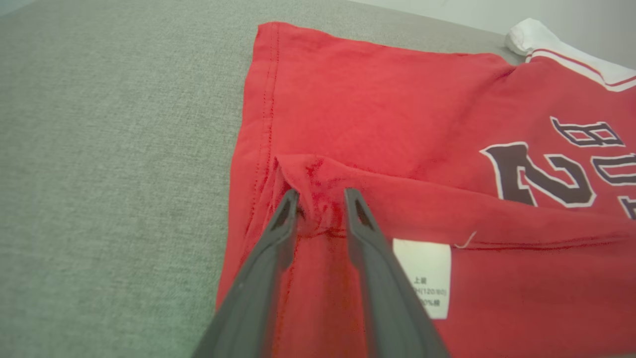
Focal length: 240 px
does point (297,53) exceed 8.3 centimetres in distance from the camera
Reply YES or NO.
YES
Estimate how far from the lens point (140,121) is. Report lengths in cm.
Roughly 13.4 centimetres
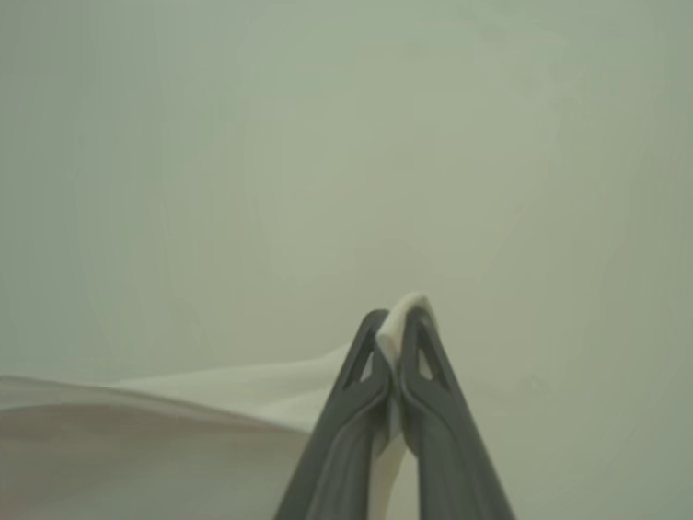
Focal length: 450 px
does point (513,57) exceed 80 centimetres in distance from the camera
Reply YES or NO.
NO
Estimate how far from the lens point (578,197) is. Report lengths in cm.
Roughly 32.3 centimetres
